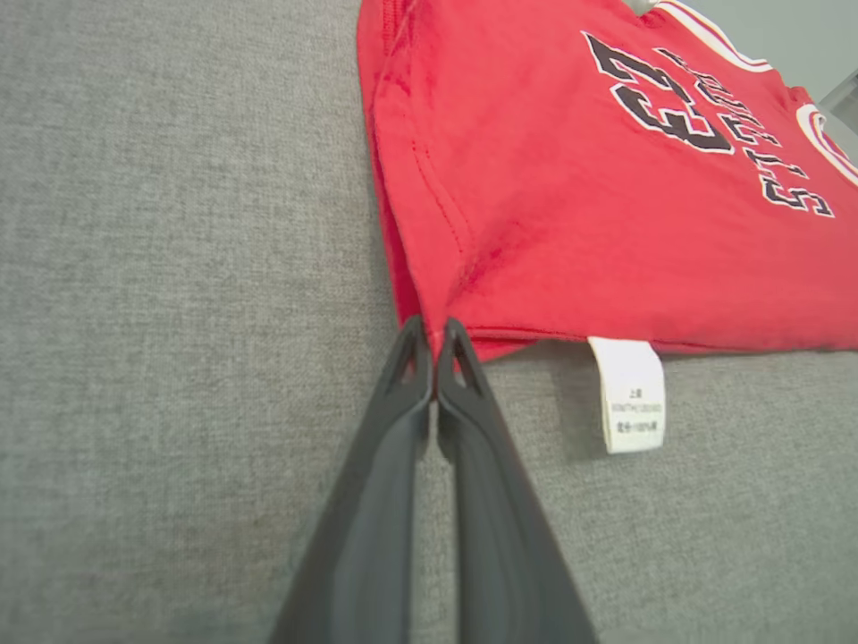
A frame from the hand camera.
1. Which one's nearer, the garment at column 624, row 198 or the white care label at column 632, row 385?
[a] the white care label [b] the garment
a
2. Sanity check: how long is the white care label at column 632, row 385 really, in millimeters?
31mm
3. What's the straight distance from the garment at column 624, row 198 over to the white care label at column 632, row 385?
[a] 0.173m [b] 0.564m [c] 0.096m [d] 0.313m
c
